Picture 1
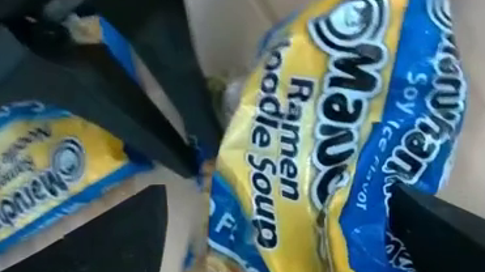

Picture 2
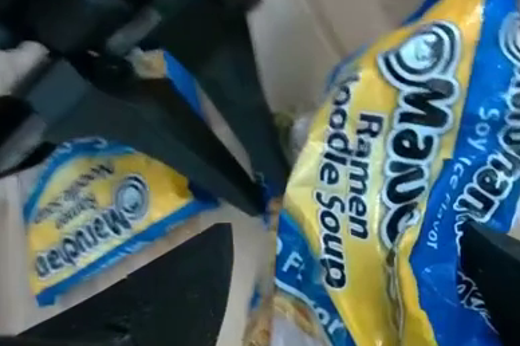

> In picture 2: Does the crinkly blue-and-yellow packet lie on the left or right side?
right
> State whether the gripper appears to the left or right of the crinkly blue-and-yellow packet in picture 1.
left
